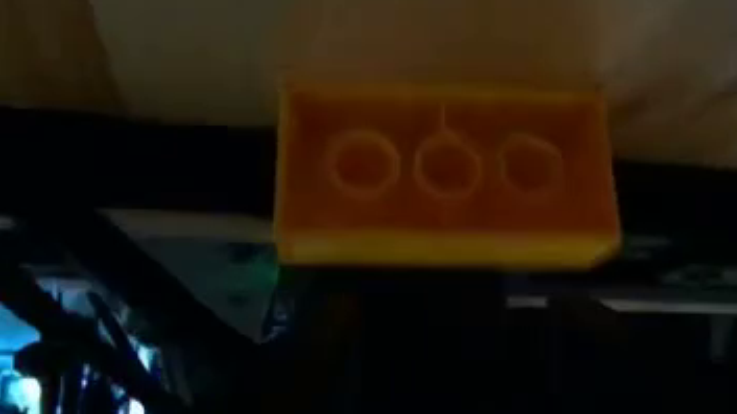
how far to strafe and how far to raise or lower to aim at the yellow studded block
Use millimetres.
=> left: 2 millimetres and up: 19 millimetres
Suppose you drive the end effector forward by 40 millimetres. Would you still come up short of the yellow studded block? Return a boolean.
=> false
